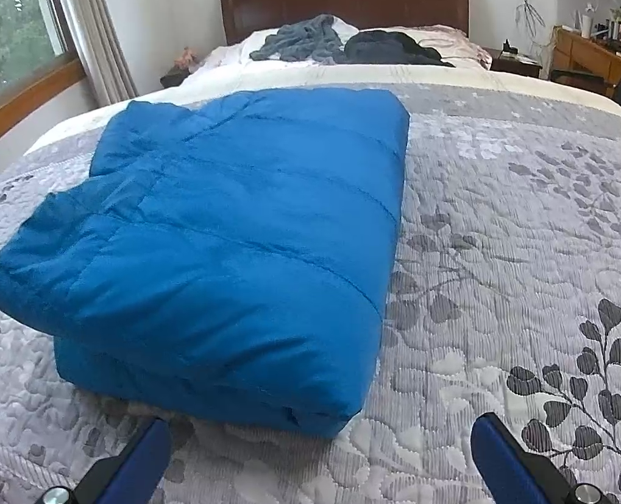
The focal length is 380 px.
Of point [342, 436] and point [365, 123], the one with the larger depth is point [365, 123].
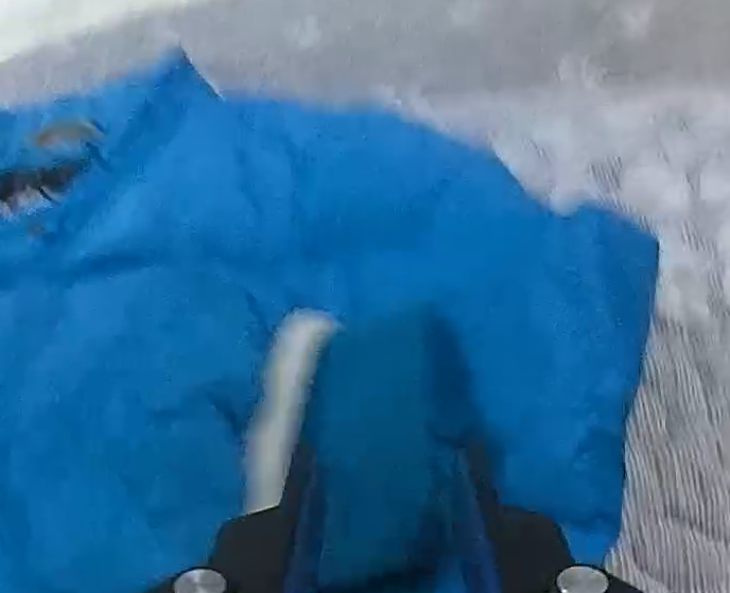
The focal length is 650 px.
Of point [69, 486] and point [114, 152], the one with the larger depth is point [114, 152].
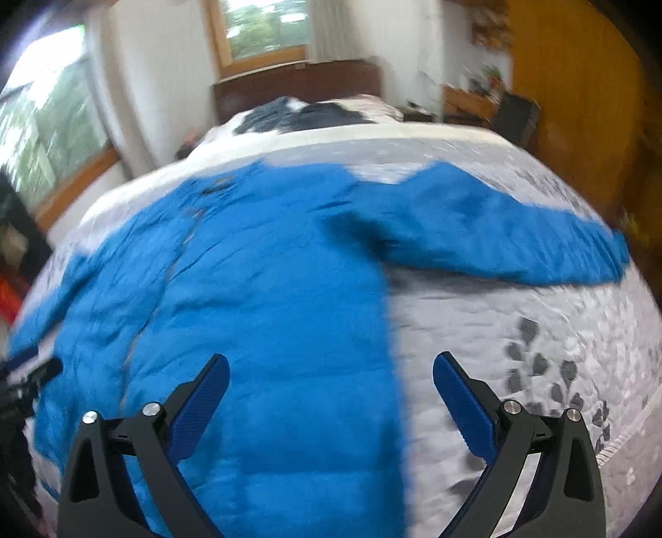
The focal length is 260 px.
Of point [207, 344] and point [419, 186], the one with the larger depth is point [419, 186].
